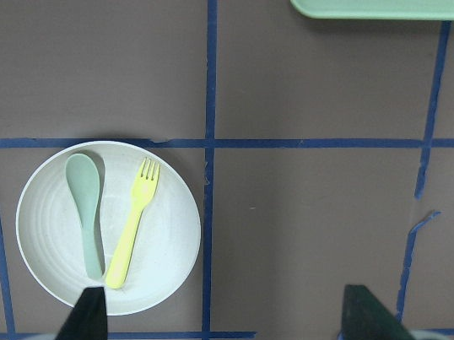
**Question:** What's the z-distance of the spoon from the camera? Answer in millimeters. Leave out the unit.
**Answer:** 429

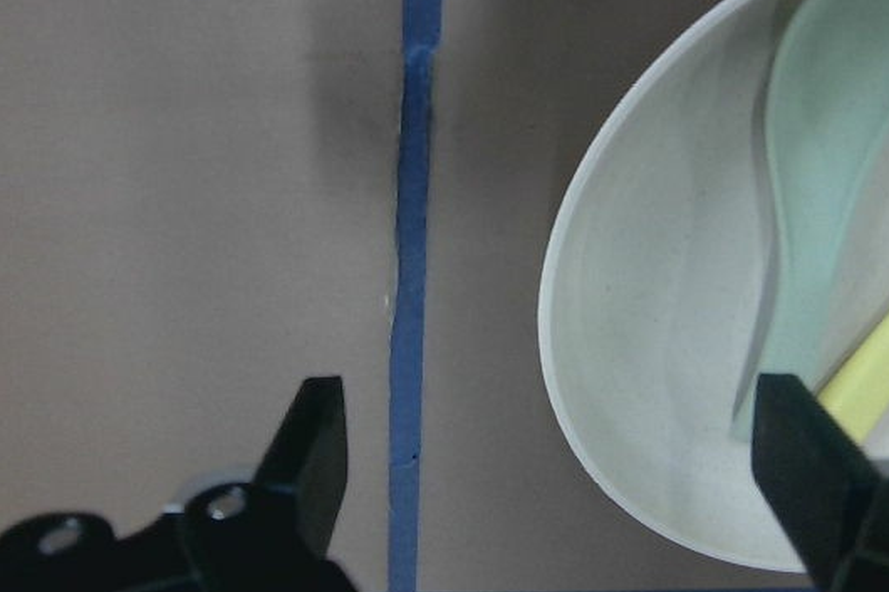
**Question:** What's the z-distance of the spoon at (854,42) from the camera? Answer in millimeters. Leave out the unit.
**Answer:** 208

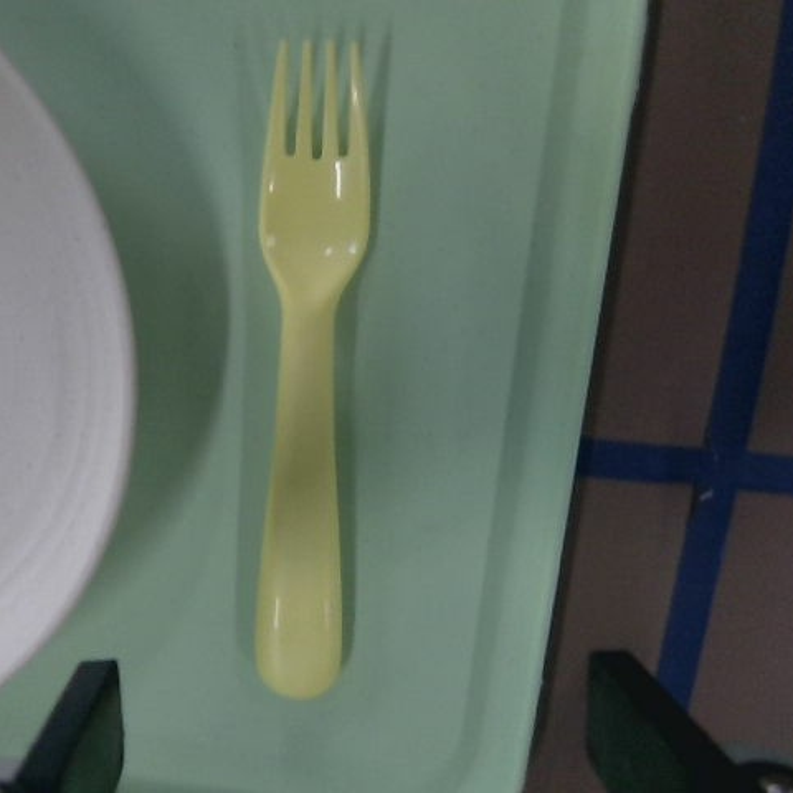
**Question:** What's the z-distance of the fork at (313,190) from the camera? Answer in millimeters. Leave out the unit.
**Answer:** 180

